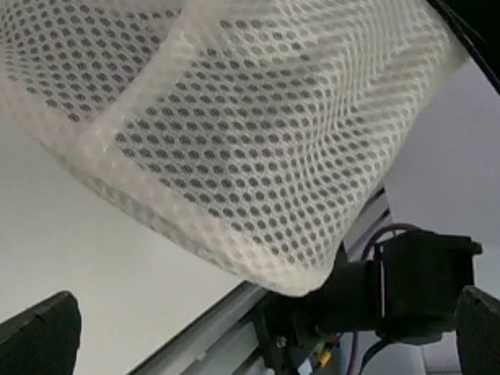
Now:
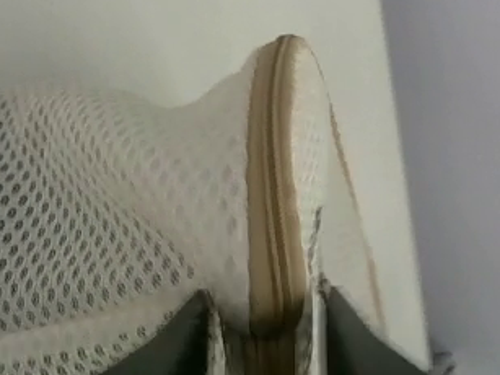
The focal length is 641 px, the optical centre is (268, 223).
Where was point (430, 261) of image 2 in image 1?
hidden
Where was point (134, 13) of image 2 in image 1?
out of view
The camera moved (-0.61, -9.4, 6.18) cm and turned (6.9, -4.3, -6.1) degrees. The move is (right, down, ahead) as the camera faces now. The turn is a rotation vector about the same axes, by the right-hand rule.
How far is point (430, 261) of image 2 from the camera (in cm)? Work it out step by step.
Match in image 1: hidden, so can't triangulate
Depth by eye ≈ 75.5 cm
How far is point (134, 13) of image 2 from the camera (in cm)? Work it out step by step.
Match in image 1: out of view, so can't triangulate
Depth by eye ≈ 34.5 cm
